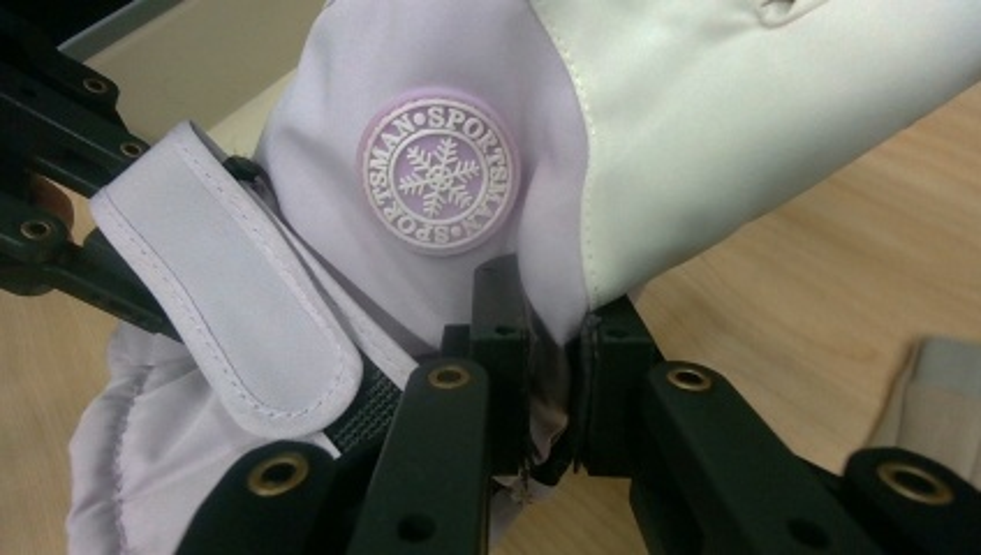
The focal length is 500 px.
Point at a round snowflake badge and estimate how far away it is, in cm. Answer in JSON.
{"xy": [438, 156], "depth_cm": 8.3}
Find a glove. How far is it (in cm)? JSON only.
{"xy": [574, 132], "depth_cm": 7.9}
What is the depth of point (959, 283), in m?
0.222
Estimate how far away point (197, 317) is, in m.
0.088
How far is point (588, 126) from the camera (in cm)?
7.8
